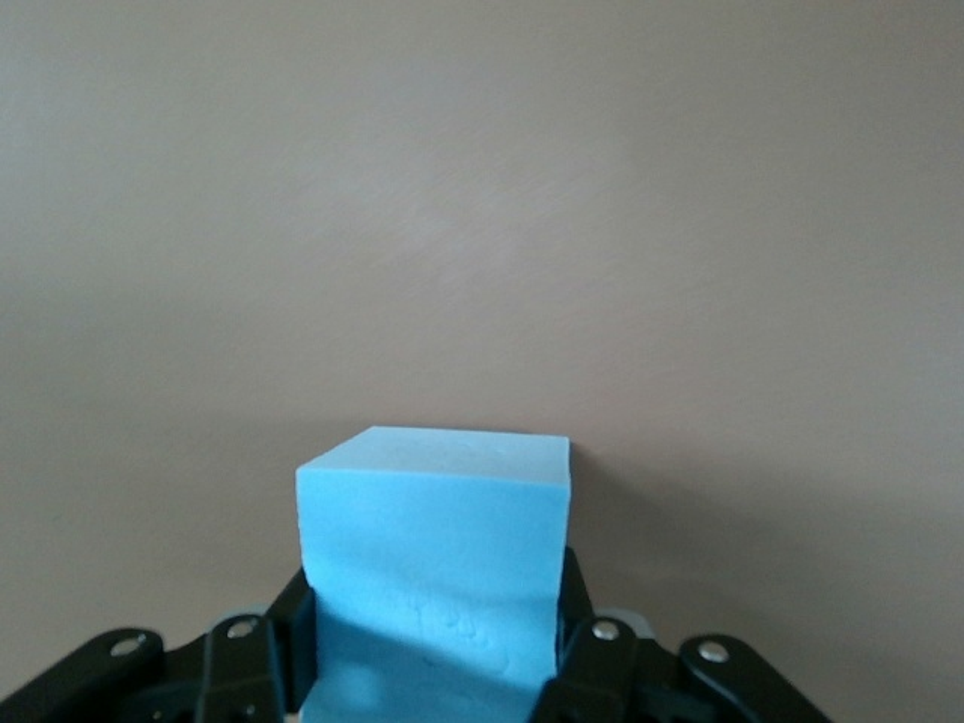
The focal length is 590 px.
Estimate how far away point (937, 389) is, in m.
0.18
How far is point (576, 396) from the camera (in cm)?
19.4
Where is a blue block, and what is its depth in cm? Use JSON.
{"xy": [433, 527], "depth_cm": 12.8}
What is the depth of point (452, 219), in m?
0.20
